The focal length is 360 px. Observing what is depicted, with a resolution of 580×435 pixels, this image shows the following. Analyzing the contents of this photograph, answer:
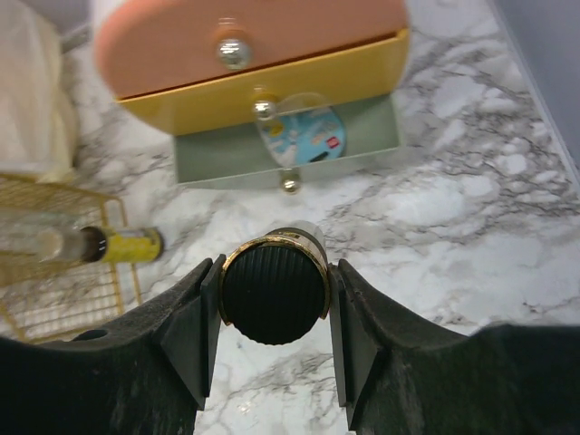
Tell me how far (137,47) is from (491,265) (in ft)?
1.228

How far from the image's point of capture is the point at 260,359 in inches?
16.17

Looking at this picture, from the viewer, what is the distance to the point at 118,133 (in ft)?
1.543

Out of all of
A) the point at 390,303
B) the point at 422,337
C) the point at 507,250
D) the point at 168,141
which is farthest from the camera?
the point at 168,141

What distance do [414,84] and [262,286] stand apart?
14.06 inches

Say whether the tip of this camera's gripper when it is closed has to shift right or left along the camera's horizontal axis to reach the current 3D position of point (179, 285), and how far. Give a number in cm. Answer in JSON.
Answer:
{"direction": "left", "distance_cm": 2.9}

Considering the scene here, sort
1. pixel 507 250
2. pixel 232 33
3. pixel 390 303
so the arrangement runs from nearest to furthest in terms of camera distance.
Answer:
1. pixel 390 303
2. pixel 232 33
3. pixel 507 250

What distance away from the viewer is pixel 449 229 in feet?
1.250

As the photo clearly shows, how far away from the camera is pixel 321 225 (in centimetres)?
40.9

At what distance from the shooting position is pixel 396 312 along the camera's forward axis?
0.087 m

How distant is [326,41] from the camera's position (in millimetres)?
231

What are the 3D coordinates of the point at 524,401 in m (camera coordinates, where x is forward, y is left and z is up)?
(0.030, -0.020, -0.016)

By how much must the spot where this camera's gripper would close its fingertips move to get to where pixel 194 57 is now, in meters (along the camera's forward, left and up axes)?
(0.081, 0.058, 0.125)

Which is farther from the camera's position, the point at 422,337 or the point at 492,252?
the point at 492,252

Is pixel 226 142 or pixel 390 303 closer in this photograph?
pixel 390 303

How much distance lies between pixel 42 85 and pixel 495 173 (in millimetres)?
513

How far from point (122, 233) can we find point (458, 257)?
357mm

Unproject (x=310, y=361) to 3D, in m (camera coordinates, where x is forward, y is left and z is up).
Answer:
(0.400, -0.020, -0.159)

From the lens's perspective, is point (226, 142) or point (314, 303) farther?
point (226, 142)

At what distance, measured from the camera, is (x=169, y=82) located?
25.3 cm

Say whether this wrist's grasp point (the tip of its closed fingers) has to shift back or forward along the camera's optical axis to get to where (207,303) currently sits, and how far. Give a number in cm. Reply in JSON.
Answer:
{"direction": "back", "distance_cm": 3.9}

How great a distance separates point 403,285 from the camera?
386mm

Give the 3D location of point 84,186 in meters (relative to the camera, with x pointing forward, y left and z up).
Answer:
(0.474, 0.280, 0.046)

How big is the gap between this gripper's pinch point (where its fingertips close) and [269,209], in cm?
27.5

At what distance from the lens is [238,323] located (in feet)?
0.420

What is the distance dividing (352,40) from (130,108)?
0.581 feet

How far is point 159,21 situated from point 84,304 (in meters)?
0.397
